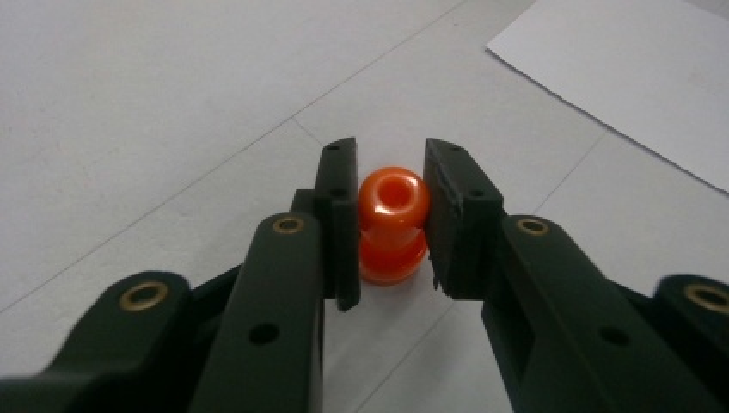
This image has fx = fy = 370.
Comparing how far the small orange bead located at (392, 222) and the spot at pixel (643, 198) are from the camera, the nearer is the small orange bead located at (392, 222).
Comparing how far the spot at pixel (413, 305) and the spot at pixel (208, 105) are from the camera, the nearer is the spot at pixel (413, 305).
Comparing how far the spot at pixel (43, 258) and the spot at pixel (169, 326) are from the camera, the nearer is the spot at pixel (169, 326).
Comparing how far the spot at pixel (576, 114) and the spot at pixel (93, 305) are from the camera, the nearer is the spot at pixel (93, 305).
